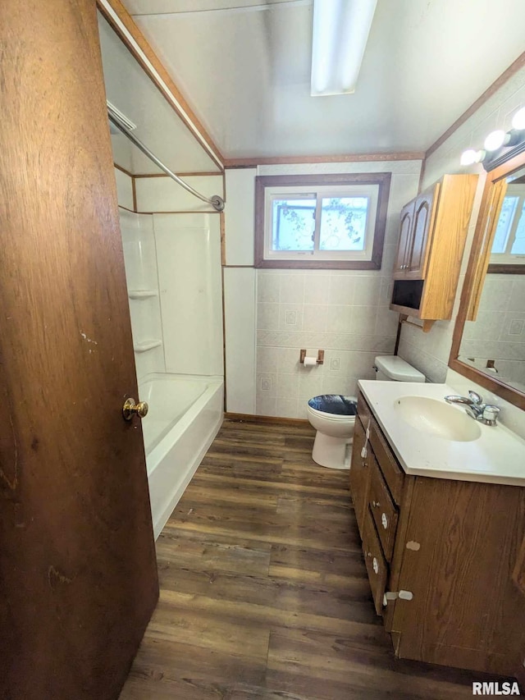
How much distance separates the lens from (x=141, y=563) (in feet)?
3.33

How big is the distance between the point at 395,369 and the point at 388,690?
156 centimetres

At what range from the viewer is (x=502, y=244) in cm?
121

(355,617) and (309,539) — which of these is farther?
(309,539)

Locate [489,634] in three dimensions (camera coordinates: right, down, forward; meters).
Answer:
(0.80, 1.00, 0.93)

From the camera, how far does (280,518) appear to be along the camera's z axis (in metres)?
1.62

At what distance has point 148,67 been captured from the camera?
3.73ft

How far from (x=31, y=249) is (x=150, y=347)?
2101mm

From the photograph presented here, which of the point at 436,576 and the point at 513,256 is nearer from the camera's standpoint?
the point at 436,576

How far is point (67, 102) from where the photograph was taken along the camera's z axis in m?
0.61

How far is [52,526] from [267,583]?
1.09 meters

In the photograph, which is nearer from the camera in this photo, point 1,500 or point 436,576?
point 1,500

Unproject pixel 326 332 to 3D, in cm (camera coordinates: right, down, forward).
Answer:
(59, -16, 245)

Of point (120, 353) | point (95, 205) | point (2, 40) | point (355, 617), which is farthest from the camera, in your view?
point (355, 617)

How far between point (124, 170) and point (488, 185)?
2.56 m

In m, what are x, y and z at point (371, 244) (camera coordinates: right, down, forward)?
(0.92, -0.89, 2.24)

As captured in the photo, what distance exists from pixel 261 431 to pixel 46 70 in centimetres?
247

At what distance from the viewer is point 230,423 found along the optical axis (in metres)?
2.70

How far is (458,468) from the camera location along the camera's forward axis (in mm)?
835

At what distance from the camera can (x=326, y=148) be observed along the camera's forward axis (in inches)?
78.8

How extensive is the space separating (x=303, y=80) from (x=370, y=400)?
5.28ft

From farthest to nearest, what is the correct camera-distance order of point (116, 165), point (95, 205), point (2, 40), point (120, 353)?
point (116, 165) > point (120, 353) > point (95, 205) > point (2, 40)

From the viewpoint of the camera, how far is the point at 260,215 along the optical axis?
2.29 metres
